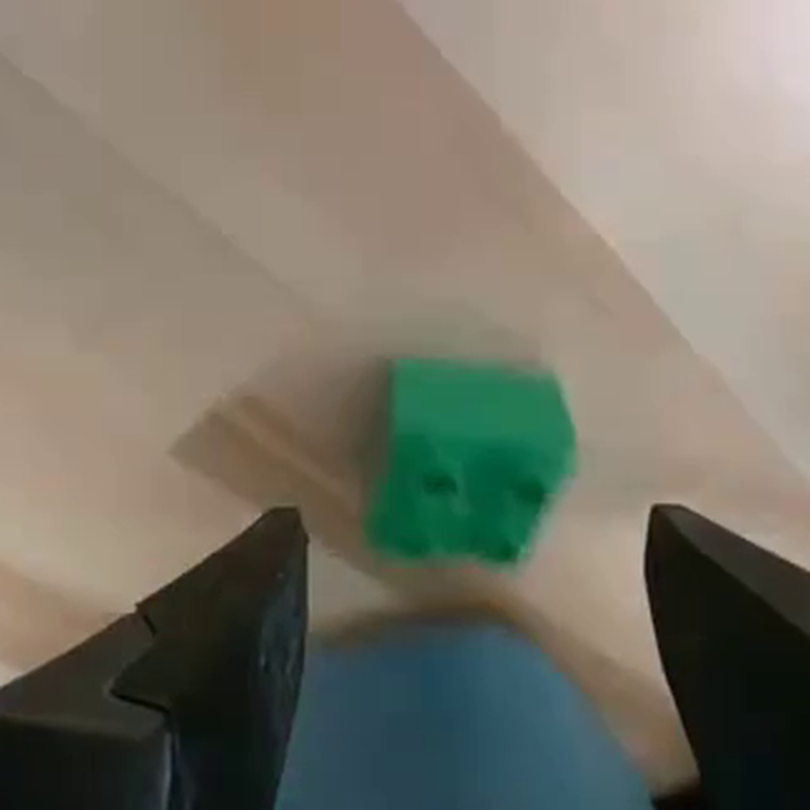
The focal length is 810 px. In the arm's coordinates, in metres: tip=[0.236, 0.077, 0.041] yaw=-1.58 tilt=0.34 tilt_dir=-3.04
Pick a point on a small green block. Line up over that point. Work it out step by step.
Small green block: at (469, 462)
Going straight down, the gripper lands at: (452, 418)
Offset right in the picture ≈ 0.003 m
Offset up in the picture ≈ -0.006 m
Picture right, in the arm's axes = (cos(yaw), sin(yaw)) = (cos(-1.58), sin(-1.58)) = (-0.009, -1.000)
Picture up, in the arm's axes = (-sin(yaw), cos(yaw)) = (1.000, -0.009)
Move = offset right · picture right + offset up · picture up = 0.003 · (-0.009, -1.000) + (-0.006) · (1.000, -0.009) = (-0.006, -0.003) m
New position = tip + move = (0.236, 0.077) + (-0.006, -0.003) = (0.230, 0.074) m
Distance to move = √((-0.006)² + (-0.003)²) = 0.007 m
Lined up before moving (within 0.02 m)? 0.007 < 0.02, so yes
